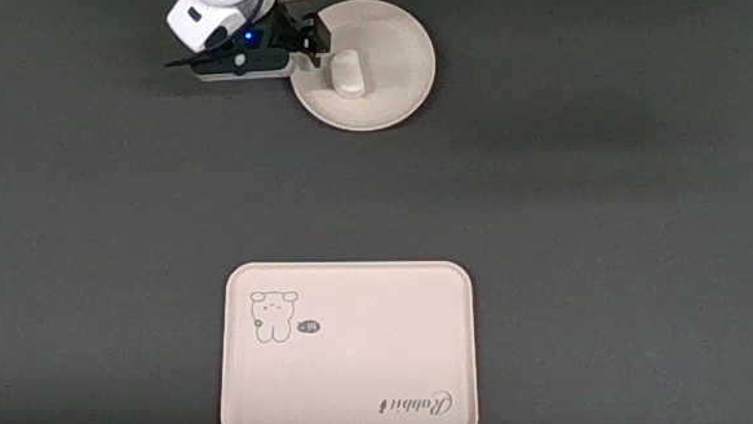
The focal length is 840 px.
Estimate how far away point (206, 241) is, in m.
1.085
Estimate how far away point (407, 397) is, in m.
1.002
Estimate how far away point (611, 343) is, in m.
1.016
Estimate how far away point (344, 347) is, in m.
1.030
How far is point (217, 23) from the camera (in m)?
0.926
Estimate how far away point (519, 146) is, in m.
1.111
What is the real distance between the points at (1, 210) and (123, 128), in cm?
19.0
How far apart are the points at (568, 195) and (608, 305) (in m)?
0.146
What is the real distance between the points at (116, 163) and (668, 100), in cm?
74.2
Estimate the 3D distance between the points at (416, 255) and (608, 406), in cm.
28.6
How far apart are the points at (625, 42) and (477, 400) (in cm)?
52.8
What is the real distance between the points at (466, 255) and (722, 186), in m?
0.341
